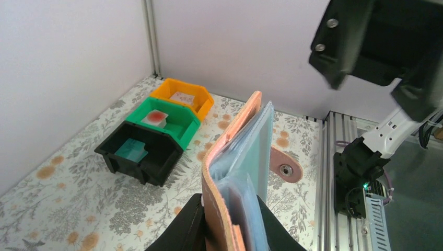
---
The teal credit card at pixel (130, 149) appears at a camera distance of 62.8cm.
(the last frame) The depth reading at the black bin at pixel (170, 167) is 58.0cm.
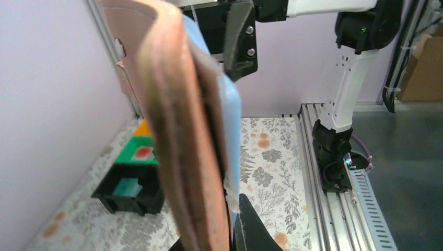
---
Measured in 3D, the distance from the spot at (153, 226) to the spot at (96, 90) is 53.1cm.
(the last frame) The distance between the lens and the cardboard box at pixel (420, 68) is 73.3cm.
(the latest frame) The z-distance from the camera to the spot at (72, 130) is 71.5cm.
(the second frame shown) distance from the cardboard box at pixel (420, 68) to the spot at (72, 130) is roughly 114.6cm
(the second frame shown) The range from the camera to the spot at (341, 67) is 46.2cm.
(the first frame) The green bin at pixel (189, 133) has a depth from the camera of 66.4cm.
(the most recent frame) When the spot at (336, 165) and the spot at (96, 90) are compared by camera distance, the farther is the spot at (96, 90).
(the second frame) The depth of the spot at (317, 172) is 64.1cm.
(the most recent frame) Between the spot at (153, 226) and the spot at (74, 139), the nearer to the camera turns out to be the spot at (153, 226).
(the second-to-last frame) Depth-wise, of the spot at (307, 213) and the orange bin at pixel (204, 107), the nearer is the spot at (307, 213).
